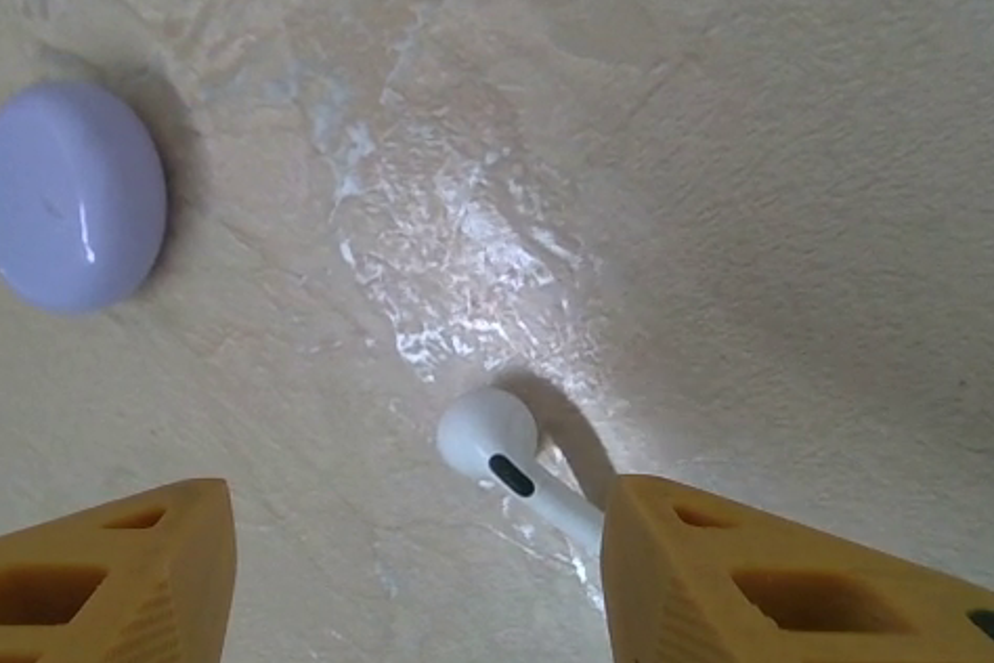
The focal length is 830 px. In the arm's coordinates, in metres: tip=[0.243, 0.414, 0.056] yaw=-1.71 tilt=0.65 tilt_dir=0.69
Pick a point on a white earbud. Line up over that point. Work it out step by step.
White earbud: pixel (487, 431)
Going straight down, the gripper lands at: (546, 426)
Offset right in the picture ≈ -0.007 m
Offset up in the picture ≈ -0.001 m
Picture right, in the arm's axes = (cos(yaw), sin(yaw)) = (cos(-1.71), sin(-1.71)) = (-0.139, -0.990)
Picture up, in the arm's axes = (-sin(yaw), cos(yaw)) = (0.990, -0.139)
Move = offset right · picture right + offset up · picture up = -0.007 · (-0.139, -0.990) + (-0.001) · (0.990, -0.139) = (0.000, 0.007) m
Goal = tip + move = (0.243, 0.414) + (0.000, 0.007) = (0.243, 0.421) m
Length of the move = √(0.000² + 0.007²) = 0.007 m
Lined up already (within 0.02 m)? 0.007 < 0.02, so yes
